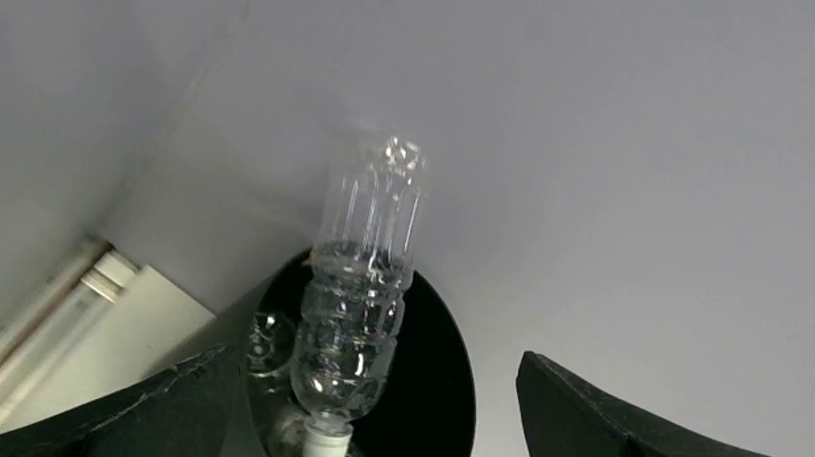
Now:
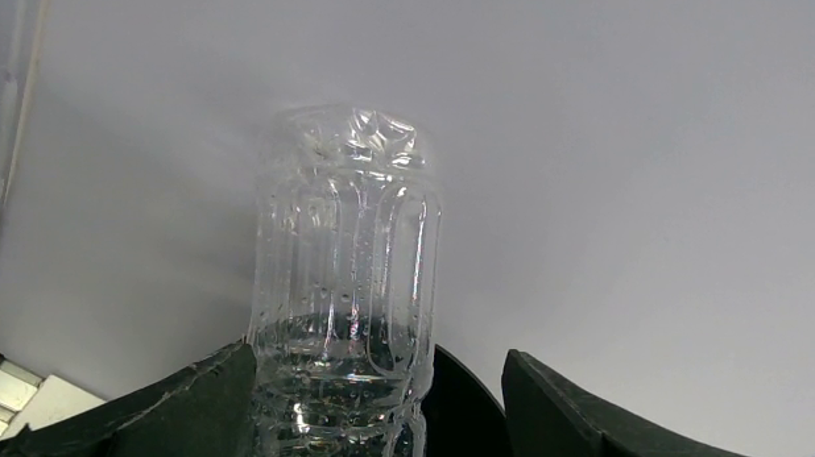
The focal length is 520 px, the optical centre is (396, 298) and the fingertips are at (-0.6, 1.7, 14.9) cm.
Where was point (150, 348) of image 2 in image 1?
[225, 256]
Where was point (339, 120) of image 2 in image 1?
[382, 141]
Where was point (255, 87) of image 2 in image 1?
[337, 108]
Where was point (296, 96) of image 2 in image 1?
[359, 116]
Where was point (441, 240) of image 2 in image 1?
[426, 209]
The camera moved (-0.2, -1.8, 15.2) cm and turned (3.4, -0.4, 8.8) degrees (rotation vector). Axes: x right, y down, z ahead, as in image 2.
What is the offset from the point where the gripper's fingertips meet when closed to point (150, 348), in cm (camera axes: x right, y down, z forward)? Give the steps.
In image 1: (225, 256)
Lens distortion: small
Without the rotation = (225, 256) rotated by (-3.4, 0.4, -8.8) degrees = (227, 313)
Shift in x = 227 - 150 = 77 px
Pixels from centre = 227 - 396 = -169 px
Depth = (focal length * move right - pixels from centre * move ahead) / shift = (520 * (-0.2) - (-169) * 15.2) / 77 = (-104 - (-2568.8)) / 77 = 2464.8 / 77 = 32.0 cm
Right of the camera = (x - centre x) * depth / focal length = (150 - 396) * 32.0 / 520 = -15.1 cm
Down from the camera = (y - centre y) * depth / focal length = (348 - 298) * 32.0 / 520 = 3.1 cm
From the fingertips = (right, down, depth) - fingertips = (-15.1, 3.1, 32.0) - (-0.6, 1.7, 14.9) = (-14.5, 1.4, 17.1) cm
Between the fingers? no
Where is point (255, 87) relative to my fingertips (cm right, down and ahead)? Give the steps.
In image 1: (337, 108)
Lens distortion: small
Without the rotation = (337, 108) rotated by (-3.4, 0.4, -8.8) degrees = (316, 153)
Shift in y = 153 - 87 = 66 px
Pixels from centre = 153 - 298 = -145 px
Depth = (focal length * move down - pixels from centre * move ahead) / shift = (520 * (-1.8) - (-145) * 15.2) / 66 = (-936 - (-2204)) / 66 = 1268 / 66 = 19.2 cm
Right of the camera = (x - centre x) * depth / focal length = (255 - 396) * 19.2 / 520 = -5.2 cm
Down from the camera = (y - centre y) * depth / focal length = (87 - 298) * 19.2 / 520 = -7.8 cm
From the fingertips = (right, down, depth) - fingertips = (-5.2, -7.8, 19.2) - (-0.6, 1.7, 14.9) = (-4.6, -9.5, 4.3) cm
Between the fingers? no
